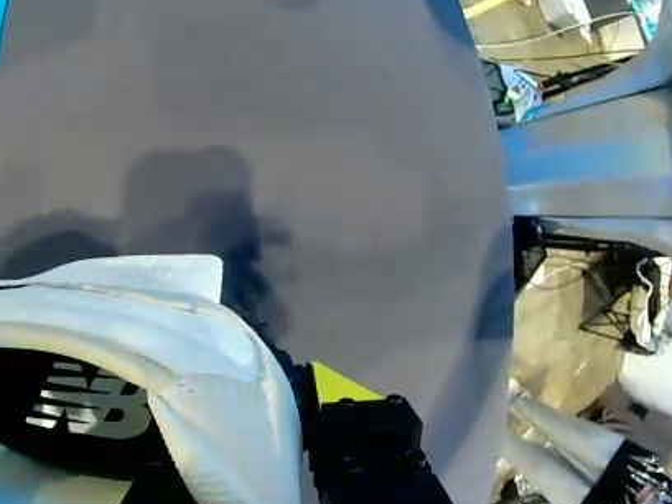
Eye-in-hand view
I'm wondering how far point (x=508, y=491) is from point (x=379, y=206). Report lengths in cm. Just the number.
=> 236.7
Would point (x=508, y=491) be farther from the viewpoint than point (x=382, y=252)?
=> Yes.
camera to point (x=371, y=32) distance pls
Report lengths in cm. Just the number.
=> 36.4
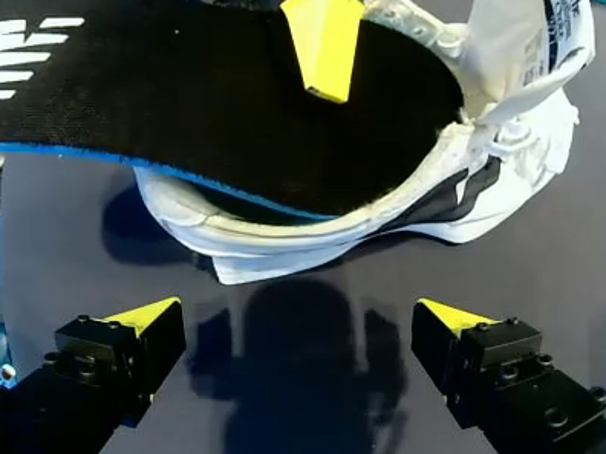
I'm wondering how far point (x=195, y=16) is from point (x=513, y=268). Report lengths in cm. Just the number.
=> 24.4
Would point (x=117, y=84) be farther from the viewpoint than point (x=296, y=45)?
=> No.
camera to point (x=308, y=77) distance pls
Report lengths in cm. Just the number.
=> 9.1
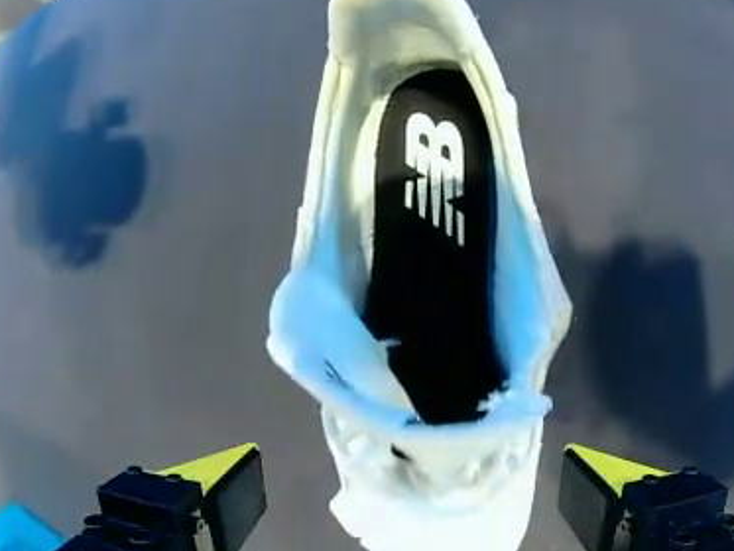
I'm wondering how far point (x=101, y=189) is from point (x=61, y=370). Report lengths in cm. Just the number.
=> 16.6
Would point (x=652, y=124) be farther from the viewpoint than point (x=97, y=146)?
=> No.
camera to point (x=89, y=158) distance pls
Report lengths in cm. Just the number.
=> 28.3
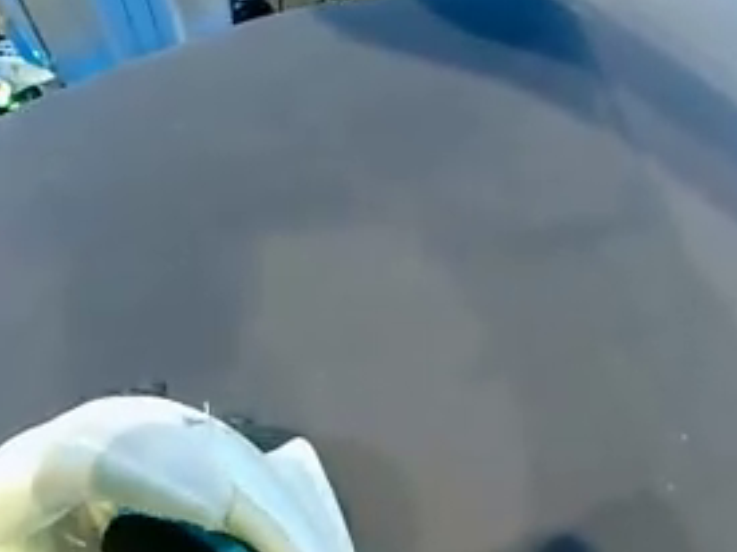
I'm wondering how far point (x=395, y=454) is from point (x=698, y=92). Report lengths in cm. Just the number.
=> 29.8
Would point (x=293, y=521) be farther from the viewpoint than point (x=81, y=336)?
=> No.
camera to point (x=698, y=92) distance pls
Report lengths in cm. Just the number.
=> 30.7
